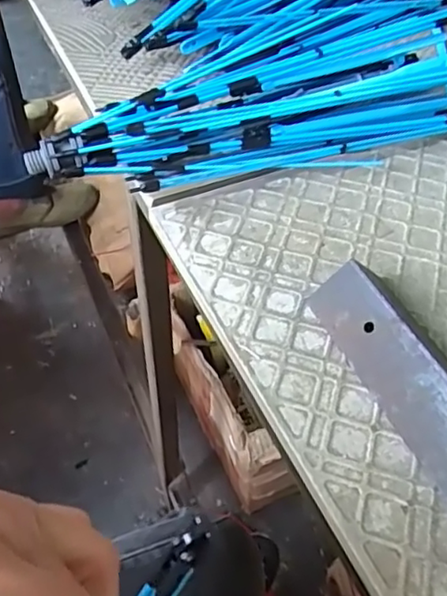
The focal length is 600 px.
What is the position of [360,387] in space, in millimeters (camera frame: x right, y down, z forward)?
(69, 45, 306)

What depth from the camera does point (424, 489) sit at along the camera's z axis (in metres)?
0.273

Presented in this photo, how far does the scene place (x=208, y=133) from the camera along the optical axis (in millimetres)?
391

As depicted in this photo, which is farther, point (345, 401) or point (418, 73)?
point (418, 73)

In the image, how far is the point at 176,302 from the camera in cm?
105.5

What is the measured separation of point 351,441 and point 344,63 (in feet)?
0.849

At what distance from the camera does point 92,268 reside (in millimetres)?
1208

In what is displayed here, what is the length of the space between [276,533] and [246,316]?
30.90 inches

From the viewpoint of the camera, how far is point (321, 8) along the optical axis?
502 mm

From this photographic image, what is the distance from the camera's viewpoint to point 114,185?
1316 millimetres

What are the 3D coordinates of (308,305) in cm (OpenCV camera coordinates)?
(4.7, 0.4, 33.7)

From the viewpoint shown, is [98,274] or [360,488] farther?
[98,274]

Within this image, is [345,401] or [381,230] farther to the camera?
[381,230]

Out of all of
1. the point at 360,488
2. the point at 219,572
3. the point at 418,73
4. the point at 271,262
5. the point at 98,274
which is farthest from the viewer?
the point at 98,274

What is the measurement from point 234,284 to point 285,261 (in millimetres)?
36

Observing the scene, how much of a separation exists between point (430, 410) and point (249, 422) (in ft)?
2.338

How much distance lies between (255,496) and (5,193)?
0.756 metres

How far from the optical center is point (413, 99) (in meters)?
0.414

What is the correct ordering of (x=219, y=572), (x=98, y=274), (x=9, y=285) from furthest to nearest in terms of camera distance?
(x=9, y=285) > (x=98, y=274) > (x=219, y=572)

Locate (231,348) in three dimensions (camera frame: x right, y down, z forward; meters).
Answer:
(0.004, 0.026, 0.321)

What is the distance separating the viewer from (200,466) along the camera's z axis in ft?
3.486

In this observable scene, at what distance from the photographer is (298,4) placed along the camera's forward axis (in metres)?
0.489

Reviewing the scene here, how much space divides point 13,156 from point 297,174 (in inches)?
33.79
